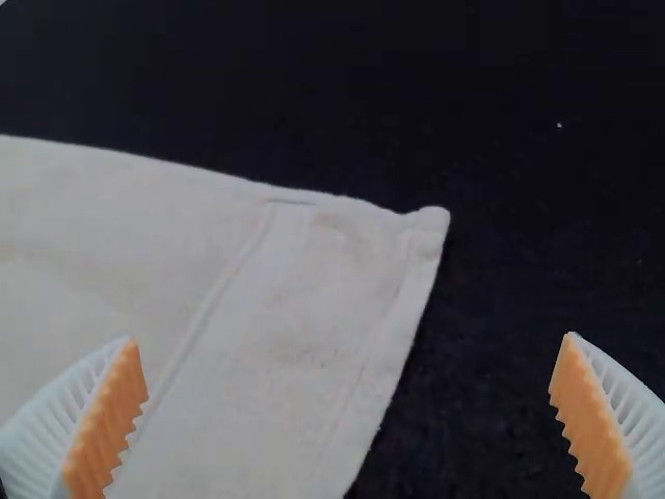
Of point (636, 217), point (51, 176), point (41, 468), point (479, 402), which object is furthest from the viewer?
point (51, 176)

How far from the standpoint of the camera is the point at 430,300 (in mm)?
224

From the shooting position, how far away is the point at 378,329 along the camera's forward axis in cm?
21.8

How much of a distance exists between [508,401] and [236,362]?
105 mm

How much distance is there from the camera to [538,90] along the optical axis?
0.967ft

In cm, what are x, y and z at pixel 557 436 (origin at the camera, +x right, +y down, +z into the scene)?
(7.7, 6.3, 18.2)

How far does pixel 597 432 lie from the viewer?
0.321 ft

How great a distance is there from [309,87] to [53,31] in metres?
0.33

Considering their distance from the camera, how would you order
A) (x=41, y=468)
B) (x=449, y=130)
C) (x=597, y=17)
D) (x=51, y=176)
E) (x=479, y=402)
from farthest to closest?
(x=597, y=17) > (x=51, y=176) > (x=449, y=130) > (x=479, y=402) > (x=41, y=468)

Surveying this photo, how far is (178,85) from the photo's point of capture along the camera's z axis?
1.136ft

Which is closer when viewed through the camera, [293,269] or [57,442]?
[57,442]

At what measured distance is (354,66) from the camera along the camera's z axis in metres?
0.33

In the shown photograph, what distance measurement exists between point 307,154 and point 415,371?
0.427 ft

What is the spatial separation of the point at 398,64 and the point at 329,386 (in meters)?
0.20

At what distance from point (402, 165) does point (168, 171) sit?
0.12 meters

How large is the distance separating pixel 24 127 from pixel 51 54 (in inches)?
4.54

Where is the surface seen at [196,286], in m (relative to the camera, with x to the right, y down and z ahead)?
(-0.062, 0.011, 0.245)

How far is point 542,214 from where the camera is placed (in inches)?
9.53

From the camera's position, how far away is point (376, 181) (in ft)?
0.88

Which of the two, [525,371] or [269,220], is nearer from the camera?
[525,371]

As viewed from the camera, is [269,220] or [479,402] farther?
[269,220]

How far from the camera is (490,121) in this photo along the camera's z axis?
284 mm

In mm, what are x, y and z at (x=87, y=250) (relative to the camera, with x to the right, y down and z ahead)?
(-129, -5, 269)
